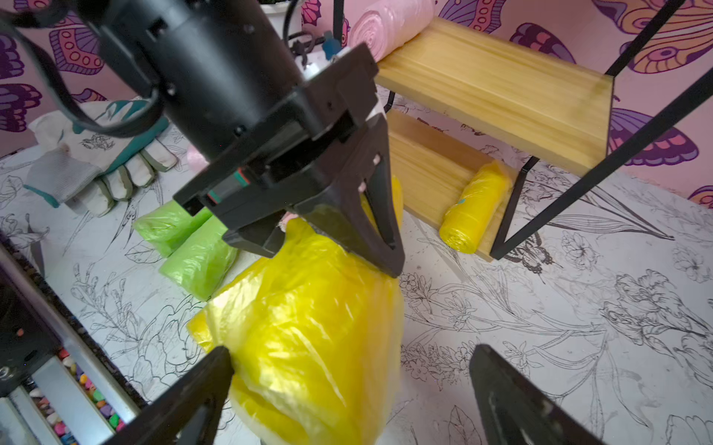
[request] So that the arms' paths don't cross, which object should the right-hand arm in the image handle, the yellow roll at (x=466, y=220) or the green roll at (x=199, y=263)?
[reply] the yellow roll
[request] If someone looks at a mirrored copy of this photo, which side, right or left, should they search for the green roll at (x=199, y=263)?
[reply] right
